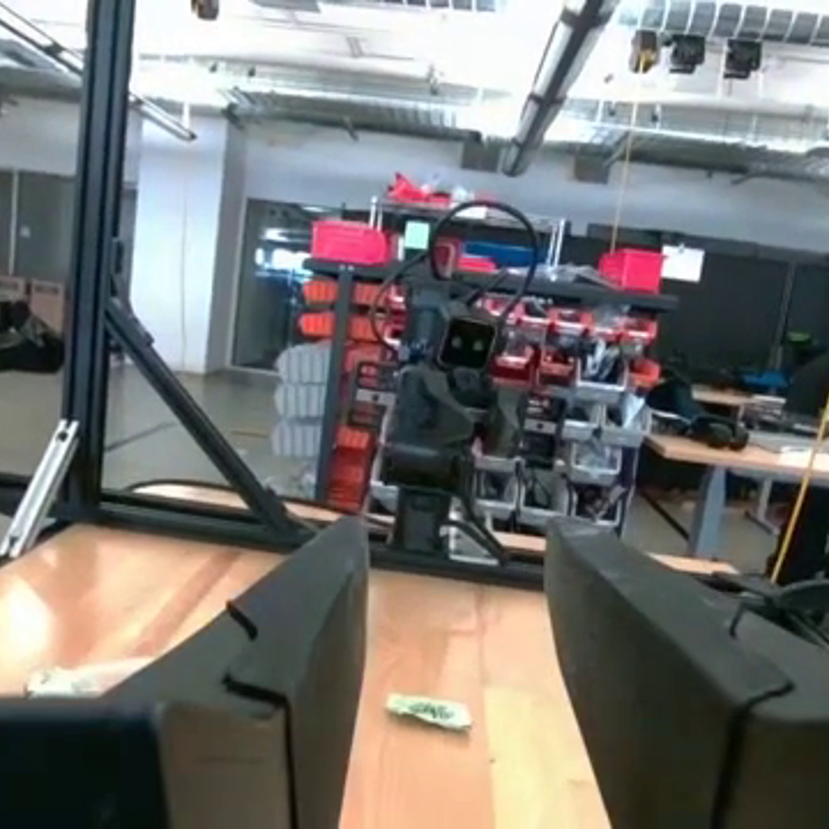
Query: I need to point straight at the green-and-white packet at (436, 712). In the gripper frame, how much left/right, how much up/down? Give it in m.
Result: right 0.025, down 0.301
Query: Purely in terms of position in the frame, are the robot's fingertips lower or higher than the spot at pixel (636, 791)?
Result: higher
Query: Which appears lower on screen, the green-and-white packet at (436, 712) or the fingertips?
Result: the green-and-white packet at (436, 712)
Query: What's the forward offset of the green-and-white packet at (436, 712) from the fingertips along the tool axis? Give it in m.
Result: 0.299
